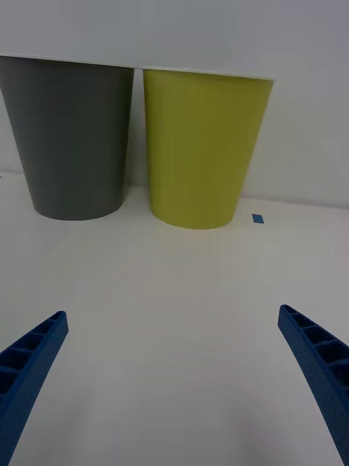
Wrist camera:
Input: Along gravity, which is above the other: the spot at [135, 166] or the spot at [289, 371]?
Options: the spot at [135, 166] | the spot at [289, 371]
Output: the spot at [135, 166]
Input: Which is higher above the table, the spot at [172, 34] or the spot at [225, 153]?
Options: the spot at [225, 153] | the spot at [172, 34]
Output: the spot at [172, 34]
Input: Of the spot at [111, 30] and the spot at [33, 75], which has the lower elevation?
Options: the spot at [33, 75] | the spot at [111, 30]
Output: the spot at [33, 75]
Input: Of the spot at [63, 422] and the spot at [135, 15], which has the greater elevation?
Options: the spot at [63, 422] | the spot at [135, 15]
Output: the spot at [135, 15]
